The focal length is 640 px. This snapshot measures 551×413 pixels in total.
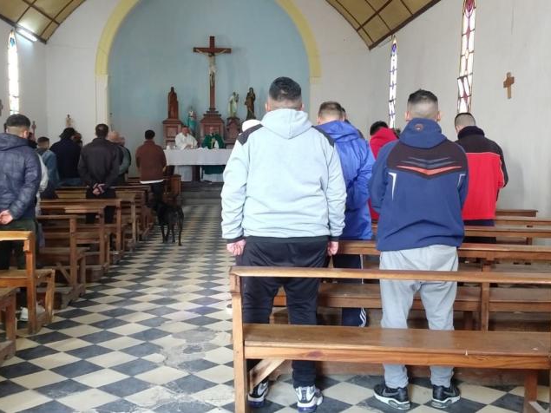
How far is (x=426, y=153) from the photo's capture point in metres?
3.44

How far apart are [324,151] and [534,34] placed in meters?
5.61

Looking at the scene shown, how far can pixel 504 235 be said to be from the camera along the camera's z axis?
16.0 feet

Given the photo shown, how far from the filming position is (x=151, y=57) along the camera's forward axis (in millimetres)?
17843

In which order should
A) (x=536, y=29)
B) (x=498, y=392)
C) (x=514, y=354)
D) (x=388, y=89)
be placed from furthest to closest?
(x=388, y=89) → (x=536, y=29) → (x=498, y=392) → (x=514, y=354)

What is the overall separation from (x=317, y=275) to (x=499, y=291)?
1.76 meters

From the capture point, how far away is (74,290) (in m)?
6.19

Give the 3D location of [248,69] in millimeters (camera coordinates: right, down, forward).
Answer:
(-768, -3898, 18225)

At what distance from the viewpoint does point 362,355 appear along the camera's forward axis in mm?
3131

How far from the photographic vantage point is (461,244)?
11.8 ft

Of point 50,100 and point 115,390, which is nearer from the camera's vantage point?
point 115,390

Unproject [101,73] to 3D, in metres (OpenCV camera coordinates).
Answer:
(-4.49, -3.43, 16.39)

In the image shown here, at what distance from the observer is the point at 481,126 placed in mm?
9655

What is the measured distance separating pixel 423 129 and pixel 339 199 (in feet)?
1.92

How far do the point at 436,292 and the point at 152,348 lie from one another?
7.44 feet

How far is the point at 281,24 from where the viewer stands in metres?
18.1

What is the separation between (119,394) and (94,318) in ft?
6.16

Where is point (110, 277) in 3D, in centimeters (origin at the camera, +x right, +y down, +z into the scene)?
(-192, 82, 741)

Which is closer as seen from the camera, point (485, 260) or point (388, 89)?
point (485, 260)

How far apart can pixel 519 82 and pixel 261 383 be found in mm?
6214

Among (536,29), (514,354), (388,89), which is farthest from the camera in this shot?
(388,89)

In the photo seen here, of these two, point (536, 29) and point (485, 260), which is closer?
point (485, 260)

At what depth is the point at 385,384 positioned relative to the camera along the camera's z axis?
375cm
